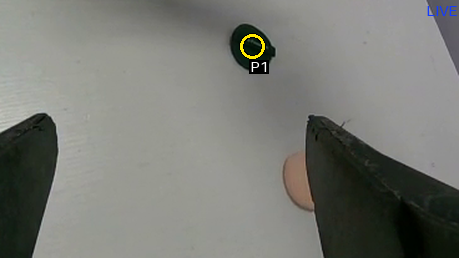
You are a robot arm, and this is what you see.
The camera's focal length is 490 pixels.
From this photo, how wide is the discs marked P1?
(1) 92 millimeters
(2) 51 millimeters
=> 2
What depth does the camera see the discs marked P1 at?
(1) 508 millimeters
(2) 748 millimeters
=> 1
